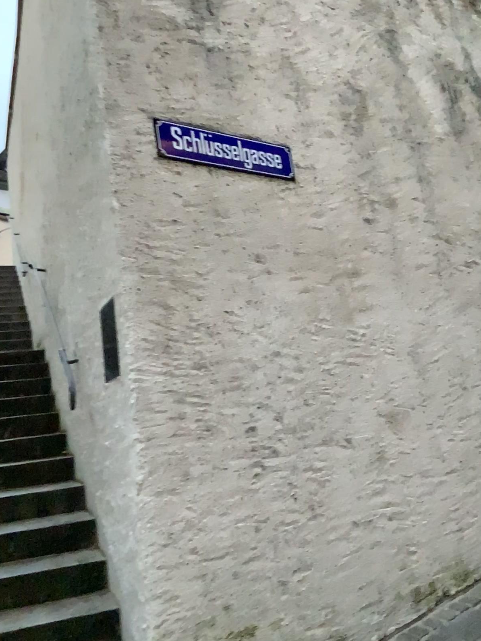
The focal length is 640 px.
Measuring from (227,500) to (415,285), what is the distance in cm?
198

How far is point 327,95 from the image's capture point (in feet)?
13.4

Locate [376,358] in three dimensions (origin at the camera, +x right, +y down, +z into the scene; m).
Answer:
(0.78, 0.22, 3.71)

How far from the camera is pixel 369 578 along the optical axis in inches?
128

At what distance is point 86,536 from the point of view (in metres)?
3.67

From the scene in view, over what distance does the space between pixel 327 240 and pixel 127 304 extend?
1.37 metres

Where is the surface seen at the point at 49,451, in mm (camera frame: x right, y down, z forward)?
(-1343, 925, 4500)

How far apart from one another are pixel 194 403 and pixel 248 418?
1.00 feet

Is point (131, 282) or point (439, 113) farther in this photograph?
point (439, 113)

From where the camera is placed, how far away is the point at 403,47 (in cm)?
478

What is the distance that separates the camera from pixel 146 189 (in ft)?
9.97

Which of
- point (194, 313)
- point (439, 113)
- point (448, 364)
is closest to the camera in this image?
point (194, 313)

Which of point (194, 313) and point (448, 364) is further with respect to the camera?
point (448, 364)

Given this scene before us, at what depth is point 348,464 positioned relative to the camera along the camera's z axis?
3.37m

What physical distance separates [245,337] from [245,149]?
1060 millimetres

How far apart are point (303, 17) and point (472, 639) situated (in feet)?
12.1

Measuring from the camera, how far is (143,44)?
3304 mm

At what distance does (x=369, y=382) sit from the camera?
3630 mm

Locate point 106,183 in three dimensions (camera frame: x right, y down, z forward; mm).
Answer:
(-663, -682, 3177)

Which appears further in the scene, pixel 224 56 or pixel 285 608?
pixel 224 56

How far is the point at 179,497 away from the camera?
2741mm

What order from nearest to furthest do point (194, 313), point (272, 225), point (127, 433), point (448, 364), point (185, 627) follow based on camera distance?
point (185, 627) < point (127, 433) < point (194, 313) < point (272, 225) < point (448, 364)

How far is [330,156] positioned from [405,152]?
0.78 m
